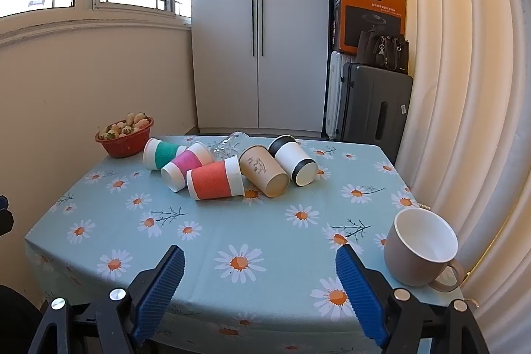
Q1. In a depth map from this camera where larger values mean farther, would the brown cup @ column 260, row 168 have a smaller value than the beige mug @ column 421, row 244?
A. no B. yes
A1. A.

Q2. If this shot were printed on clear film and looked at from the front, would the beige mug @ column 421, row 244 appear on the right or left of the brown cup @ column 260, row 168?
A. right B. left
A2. A.

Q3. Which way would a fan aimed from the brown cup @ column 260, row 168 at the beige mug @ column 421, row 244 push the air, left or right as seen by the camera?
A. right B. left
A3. A.

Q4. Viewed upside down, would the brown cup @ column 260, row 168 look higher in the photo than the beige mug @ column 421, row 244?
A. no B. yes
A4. A.

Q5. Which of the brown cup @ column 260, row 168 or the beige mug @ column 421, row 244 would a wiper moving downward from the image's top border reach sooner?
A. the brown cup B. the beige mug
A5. A.

